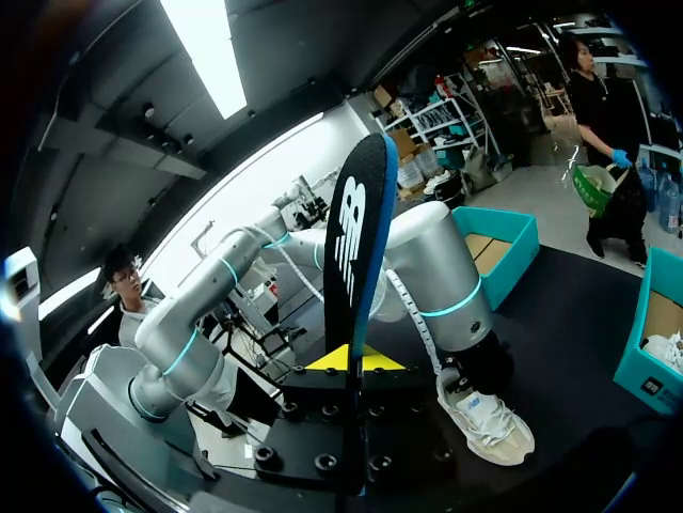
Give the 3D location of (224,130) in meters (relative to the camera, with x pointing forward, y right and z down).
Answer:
(3.393, -2.680, -2.685)

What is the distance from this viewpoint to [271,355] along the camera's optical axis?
183.3 centimetres

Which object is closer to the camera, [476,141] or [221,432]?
[221,432]

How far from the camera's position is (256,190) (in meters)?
4.188

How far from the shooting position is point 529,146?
9.067 ft

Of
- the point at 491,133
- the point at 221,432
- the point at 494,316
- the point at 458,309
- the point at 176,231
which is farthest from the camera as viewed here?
the point at 176,231

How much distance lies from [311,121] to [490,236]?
4.667 m

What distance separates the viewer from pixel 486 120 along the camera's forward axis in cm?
255.5

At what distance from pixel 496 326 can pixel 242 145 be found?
5.107 metres

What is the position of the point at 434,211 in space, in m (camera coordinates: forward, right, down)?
(0.233, 0.086, -0.058)

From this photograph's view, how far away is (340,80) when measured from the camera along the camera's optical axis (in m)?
3.955

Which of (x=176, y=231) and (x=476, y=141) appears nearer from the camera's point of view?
(x=476, y=141)

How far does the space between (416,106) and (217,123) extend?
11.755 ft

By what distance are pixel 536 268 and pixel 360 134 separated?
5.015m

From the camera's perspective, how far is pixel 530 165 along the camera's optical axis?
2.457m

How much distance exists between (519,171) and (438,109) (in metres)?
1.581

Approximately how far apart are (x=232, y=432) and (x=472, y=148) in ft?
15.652

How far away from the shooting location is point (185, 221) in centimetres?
374.5

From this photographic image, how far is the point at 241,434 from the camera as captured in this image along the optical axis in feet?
5.159

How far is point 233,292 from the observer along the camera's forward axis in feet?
6.275

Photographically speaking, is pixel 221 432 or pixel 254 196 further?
pixel 254 196

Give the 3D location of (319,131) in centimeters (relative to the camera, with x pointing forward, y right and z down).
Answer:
(429.4, -81.4, -288.5)

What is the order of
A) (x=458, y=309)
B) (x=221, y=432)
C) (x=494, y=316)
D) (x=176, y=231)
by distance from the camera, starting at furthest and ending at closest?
1. (x=176, y=231)
2. (x=221, y=432)
3. (x=494, y=316)
4. (x=458, y=309)
